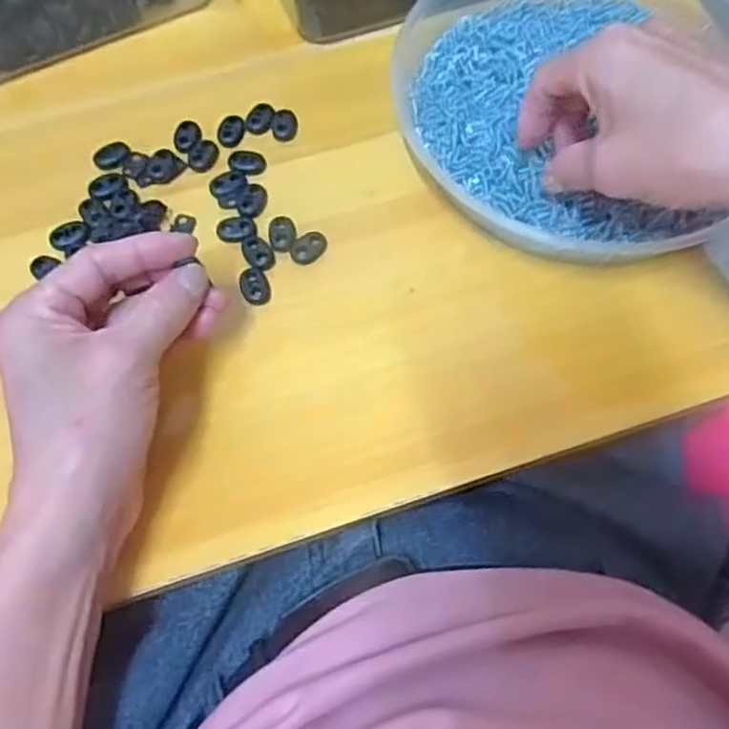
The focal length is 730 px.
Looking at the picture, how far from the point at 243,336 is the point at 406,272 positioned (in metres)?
0.097

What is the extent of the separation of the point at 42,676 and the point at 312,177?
0.952 ft

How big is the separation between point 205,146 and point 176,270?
0.460ft

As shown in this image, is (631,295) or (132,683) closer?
(132,683)

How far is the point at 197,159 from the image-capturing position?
0.433 meters

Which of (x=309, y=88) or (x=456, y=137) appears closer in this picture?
(x=456, y=137)

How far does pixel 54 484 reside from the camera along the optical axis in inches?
11.08

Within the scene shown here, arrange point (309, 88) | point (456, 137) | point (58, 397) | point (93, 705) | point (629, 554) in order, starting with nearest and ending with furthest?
point (58, 397) < point (93, 705) < point (629, 554) < point (456, 137) < point (309, 88)

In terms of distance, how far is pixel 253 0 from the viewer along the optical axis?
0.494 metres

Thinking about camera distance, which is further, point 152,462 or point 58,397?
point 152,462

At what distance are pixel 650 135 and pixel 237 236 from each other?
221 mm

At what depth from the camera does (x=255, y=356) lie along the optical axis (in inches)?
15.20

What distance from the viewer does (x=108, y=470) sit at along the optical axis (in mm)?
292

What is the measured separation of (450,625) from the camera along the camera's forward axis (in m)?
0.299

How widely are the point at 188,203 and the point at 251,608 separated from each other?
0.228m

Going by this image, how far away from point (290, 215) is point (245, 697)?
0.252 meters

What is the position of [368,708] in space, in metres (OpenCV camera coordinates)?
(0.002, 0.131, 0.278)

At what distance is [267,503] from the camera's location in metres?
0.359

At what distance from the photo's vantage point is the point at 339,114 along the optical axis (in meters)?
0.448

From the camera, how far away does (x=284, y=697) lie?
0.284 m

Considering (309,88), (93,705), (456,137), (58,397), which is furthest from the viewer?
(309,88)

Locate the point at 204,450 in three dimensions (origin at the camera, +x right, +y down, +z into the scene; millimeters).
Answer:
(-80, 43, 366)

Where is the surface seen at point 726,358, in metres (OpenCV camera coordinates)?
(0.193, -0.003, 0.388)
